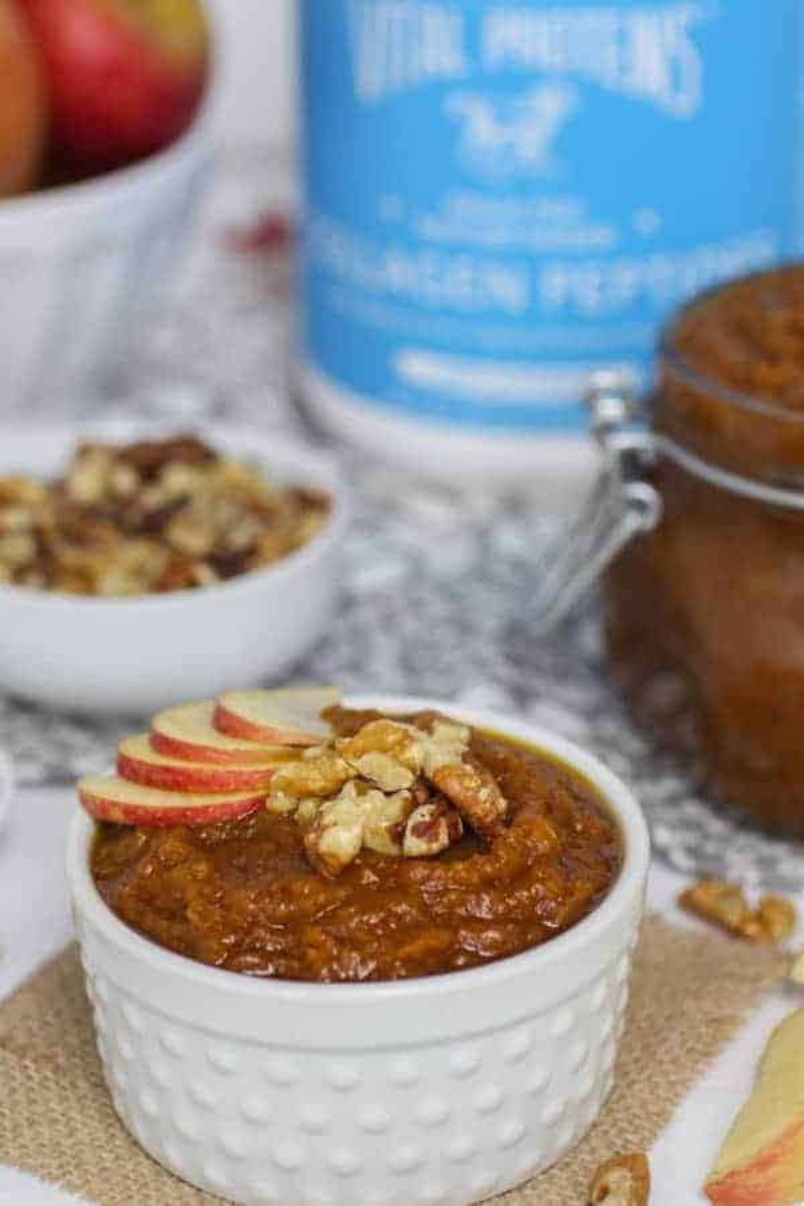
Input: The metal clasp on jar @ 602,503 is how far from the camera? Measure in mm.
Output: 600 millimetres.
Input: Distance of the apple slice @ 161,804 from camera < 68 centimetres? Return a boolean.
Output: True
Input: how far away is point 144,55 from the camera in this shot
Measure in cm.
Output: 73.1 centimetres.
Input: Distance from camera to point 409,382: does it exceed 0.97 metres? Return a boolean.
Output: False
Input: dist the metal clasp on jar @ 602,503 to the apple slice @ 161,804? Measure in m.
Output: 0.142 metres.
